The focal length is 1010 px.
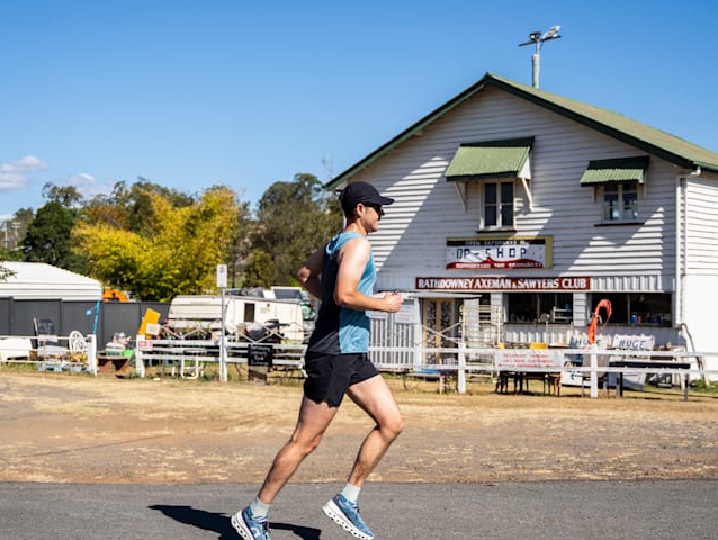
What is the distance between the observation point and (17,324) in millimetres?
31185

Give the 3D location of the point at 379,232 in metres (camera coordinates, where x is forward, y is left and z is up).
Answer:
(28.93, -0.60, 1.08)

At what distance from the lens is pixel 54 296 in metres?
39.2

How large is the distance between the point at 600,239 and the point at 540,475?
16.4 meters

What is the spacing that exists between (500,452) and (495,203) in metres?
16.1

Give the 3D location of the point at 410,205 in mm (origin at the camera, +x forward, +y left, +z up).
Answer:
(28424, -1447, 1828)

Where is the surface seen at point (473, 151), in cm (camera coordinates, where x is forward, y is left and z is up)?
(2722, -309, 322)

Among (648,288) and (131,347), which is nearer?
(648,288)

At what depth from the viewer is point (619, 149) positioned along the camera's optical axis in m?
25.0

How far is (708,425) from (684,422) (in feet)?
1.52

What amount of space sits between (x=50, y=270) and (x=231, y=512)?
3466 cm

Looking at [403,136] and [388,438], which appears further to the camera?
[403,136]

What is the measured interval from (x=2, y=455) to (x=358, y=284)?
23.5 ft

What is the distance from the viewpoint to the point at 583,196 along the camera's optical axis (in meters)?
25.6

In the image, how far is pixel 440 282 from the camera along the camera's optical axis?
27888 millimetres

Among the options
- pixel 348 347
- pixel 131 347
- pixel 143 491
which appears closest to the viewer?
pixel 348 347

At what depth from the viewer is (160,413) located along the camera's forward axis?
16.6 meters

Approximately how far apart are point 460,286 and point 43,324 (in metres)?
13.2

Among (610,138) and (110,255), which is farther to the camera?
(110,255)

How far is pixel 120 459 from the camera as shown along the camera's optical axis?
11.2m

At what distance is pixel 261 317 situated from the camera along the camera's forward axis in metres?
35.5

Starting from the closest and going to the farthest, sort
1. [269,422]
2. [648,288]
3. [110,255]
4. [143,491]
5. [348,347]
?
[348,347] < [143,491] < [269,422] < [648,288] < [110,255]

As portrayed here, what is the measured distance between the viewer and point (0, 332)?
100 feet
